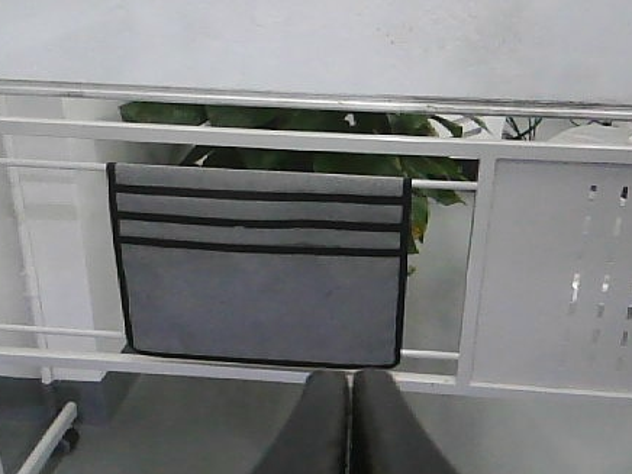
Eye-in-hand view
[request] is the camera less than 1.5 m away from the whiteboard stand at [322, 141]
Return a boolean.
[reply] True
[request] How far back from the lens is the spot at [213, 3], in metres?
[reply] 0.883
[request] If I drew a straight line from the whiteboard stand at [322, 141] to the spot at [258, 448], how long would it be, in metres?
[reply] 0.873
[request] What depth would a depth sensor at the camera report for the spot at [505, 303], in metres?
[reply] 0.991
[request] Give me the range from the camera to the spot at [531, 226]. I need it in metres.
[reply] 0.941
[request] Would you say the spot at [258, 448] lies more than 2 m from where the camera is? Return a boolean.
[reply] False
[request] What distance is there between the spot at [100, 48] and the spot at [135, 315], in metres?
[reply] 0.381
